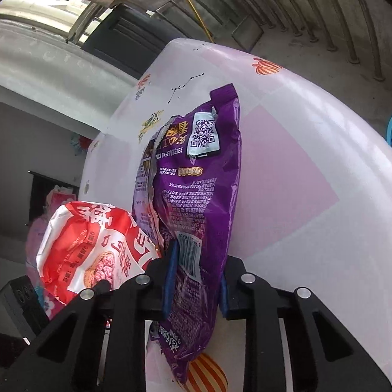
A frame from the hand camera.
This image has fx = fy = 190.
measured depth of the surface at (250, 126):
12.8cm.
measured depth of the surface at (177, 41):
38.5cm.
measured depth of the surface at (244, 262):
10.2cm.
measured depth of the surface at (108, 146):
42.9cm.
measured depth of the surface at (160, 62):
39.7cm.
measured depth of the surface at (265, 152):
11.4cm.
